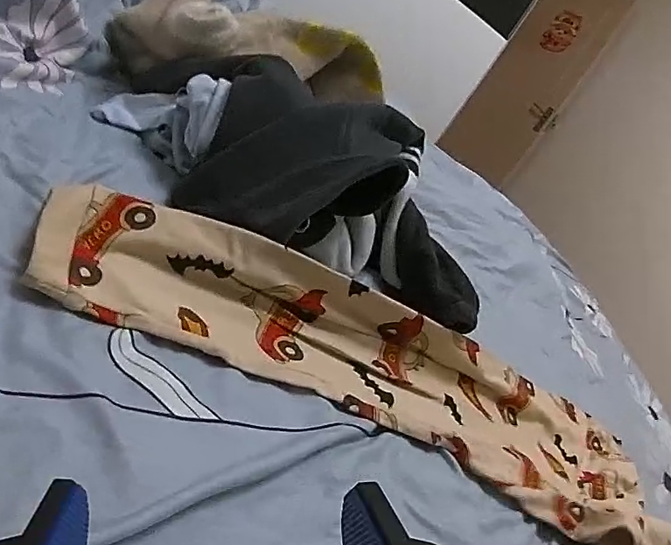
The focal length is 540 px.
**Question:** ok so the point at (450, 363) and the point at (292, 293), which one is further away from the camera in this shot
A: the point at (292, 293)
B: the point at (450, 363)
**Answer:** B: the point at (450, 363)

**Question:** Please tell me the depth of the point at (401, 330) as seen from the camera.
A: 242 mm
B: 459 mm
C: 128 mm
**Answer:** B: 459 mm

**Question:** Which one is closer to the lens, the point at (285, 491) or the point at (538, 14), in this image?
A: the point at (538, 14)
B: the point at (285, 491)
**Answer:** B: the point at (285, 491)

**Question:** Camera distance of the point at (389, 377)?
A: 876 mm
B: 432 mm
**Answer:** B: 432 mm

